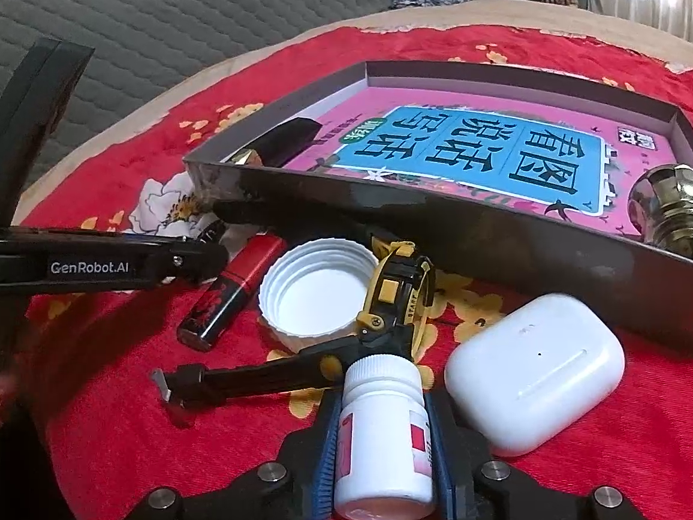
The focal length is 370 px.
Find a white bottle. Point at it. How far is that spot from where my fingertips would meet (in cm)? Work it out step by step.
Where the fingertips would meet: at (389, 407), depth ≈ 12.9 cm
White bottle: at (382, 469), depth ≈ 8.2 cm
Forward = object depth − fingertip depth = 8.2 − 12.9 = -4.7 cm
Right of the fingertips ≈ -0.2 cm
Down from the fingertips ≈ 0.2 cm
Total distance = √(forward² + right² + down²) = √((-4.7)² + (-0.2)² + 0.2²) = 4.7 cm
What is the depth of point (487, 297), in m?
0.143
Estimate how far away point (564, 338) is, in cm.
10.7
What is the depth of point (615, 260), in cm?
10.5
